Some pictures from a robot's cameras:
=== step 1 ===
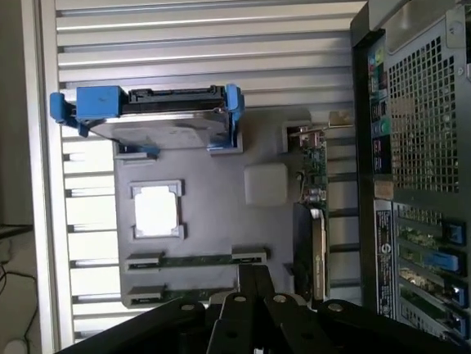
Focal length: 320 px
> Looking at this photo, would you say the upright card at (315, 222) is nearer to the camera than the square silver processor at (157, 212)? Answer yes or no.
yes
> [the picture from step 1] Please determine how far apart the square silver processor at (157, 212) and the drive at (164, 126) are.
about 13.3 centimetres
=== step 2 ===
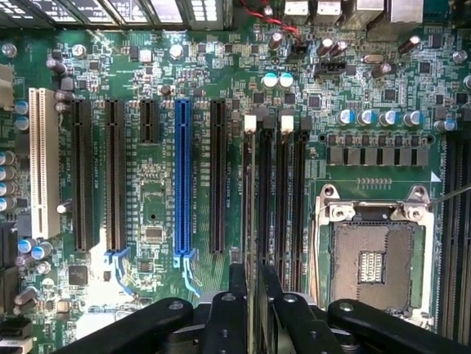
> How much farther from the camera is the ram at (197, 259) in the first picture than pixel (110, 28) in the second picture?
15.8 centimetres
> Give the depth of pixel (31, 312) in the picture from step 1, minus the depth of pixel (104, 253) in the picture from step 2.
100.3 centimetres
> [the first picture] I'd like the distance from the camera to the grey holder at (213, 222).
about 34.8 centimetres
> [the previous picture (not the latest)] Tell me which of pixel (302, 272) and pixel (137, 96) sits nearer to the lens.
pixel (137, 96)
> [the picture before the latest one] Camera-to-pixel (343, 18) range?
about 35.9 centimetres
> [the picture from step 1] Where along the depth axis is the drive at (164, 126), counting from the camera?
about 22.7 centimetres
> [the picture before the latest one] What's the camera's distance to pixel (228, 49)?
about 36.0 centimetres
